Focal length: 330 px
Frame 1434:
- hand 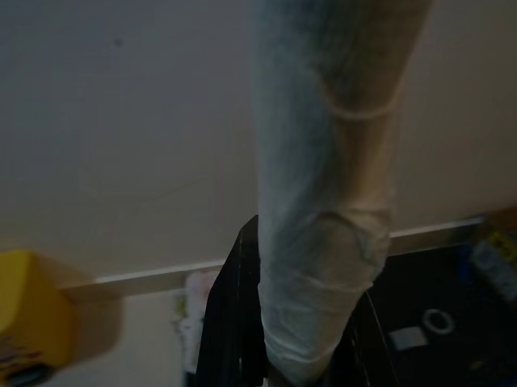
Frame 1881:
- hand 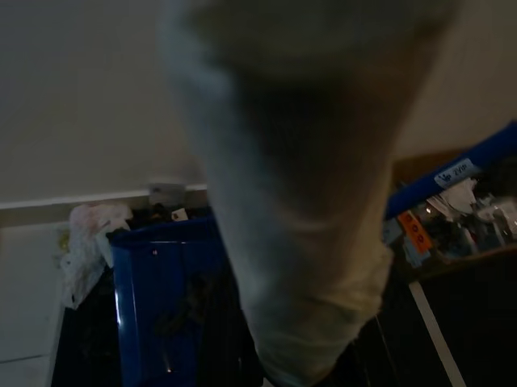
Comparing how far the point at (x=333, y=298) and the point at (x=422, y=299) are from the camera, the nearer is the point at (x=333, y=298).
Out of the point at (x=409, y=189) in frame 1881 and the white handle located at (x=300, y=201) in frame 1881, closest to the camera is the white handle located at (x=300, y=201) in frame 1881.
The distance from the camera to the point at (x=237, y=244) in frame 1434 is 3.2 inches.
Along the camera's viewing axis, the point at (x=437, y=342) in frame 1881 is 27.7 inches out.
